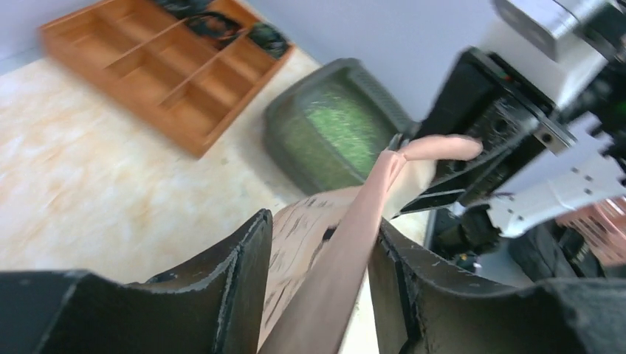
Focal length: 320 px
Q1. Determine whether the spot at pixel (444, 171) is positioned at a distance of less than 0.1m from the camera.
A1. no

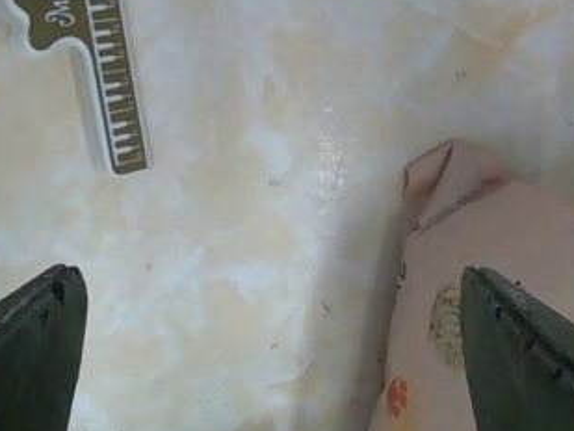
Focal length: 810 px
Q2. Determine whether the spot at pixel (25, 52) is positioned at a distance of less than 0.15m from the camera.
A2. no

